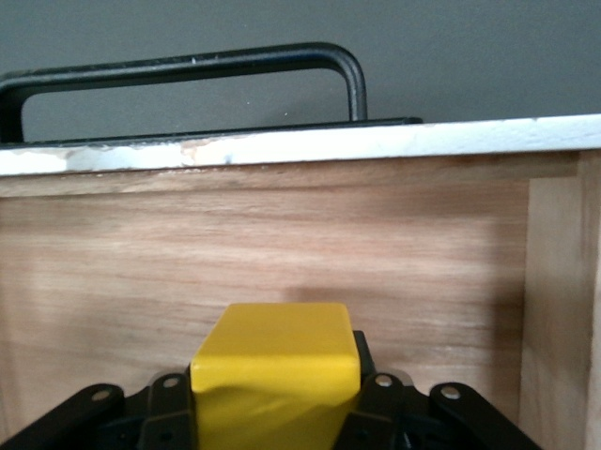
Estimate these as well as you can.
<question>Depth to the surface at (364, 122), please. A rough figure will do.</question>
<answer>118 millimetres</answer>
<question>what depth is the surface at (196, 264) at
A rough figure will do.</question>
<answer>186 millimetres</answer>
<question>Of the surface at (539, 436) and the surface at (402, 177), which has the smaller depth?</question>
<answer>the surface at (402, 177)</answer>
<question>Let me check the distance from the surface at (402, 177) to the surface at (196, 264). A rough figure will do.</question>
<answer>112 millimetres</answer>
<question>Which is the more distant of the surface at (477, 38) and the surface at (214, 74)?</question>
<answer>the surface at (477, 38)</answer>
